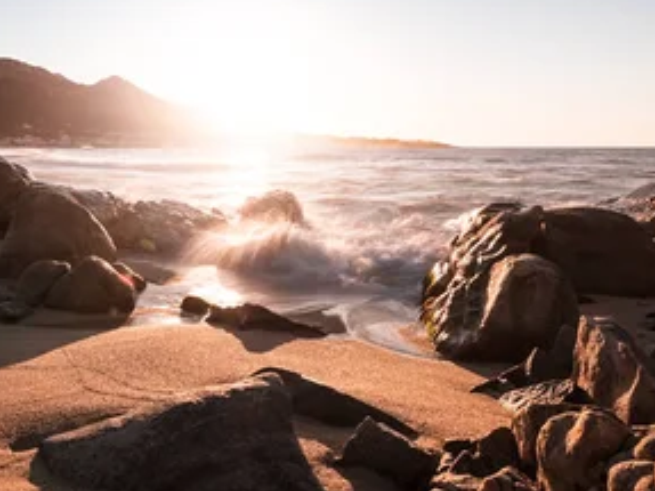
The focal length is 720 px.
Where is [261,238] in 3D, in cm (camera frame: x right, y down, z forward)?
(-95, -10, 1010)

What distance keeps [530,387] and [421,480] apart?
1.59m

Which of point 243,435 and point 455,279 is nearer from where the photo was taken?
point 243,435

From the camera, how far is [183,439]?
279 cm

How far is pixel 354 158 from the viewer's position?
4419 cm

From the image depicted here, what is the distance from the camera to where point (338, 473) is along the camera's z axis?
3.04 metres

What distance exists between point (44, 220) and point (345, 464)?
17.8 ft

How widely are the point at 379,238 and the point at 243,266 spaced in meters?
2.47

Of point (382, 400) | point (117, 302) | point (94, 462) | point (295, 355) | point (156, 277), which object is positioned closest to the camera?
point (94, 462)

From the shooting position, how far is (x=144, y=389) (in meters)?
3.87

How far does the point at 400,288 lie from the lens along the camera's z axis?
8572 mm

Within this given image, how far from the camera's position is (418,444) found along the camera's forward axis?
3.54 metres

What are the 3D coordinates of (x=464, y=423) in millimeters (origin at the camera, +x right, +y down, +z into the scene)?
(667, 902, 3930)

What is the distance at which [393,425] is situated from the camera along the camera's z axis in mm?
3679

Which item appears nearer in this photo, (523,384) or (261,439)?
(261,439)

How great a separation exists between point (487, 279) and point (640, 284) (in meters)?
1.96

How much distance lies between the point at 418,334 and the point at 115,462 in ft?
13.4

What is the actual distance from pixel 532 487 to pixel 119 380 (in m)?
2.26

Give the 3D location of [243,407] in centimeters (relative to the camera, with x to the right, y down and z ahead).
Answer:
(-35, 66, 294)

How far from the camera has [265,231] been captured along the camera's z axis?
10760 millimetres

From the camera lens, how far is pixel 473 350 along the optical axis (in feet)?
18.2

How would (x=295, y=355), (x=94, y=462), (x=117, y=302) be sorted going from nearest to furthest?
1. (x=94, y=462)
2. (x=295, y=355)
3. (x=117, y=302)

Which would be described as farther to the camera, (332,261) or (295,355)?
(332,261)
